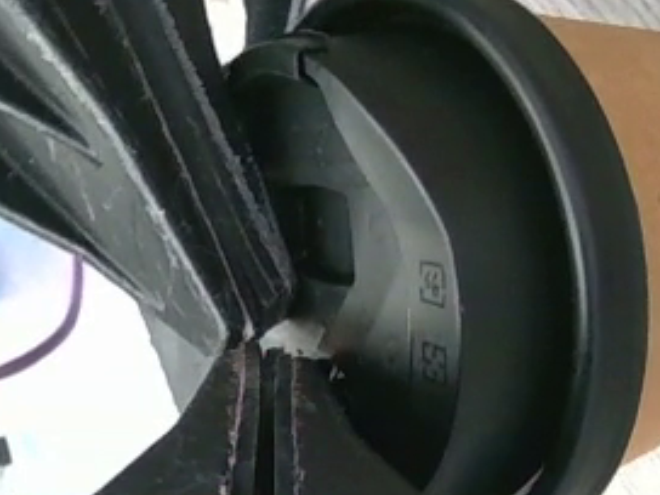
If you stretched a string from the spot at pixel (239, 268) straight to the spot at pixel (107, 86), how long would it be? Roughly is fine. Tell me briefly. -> My estimate is 3 cm.
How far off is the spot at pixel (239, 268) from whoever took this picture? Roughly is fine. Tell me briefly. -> That's 14 cm.
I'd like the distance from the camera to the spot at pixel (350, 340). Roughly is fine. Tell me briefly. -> Looks like 13 cm.
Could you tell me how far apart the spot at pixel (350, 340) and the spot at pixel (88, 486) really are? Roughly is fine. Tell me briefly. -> About 57 cm, straight-line.
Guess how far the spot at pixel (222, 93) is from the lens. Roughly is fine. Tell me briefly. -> Roughly 14 cm.
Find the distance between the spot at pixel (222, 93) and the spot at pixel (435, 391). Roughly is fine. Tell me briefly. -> My estimate is 5 cm.
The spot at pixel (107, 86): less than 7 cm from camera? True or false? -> false
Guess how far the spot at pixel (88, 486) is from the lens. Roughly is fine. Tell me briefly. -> It's about 65 cm away.
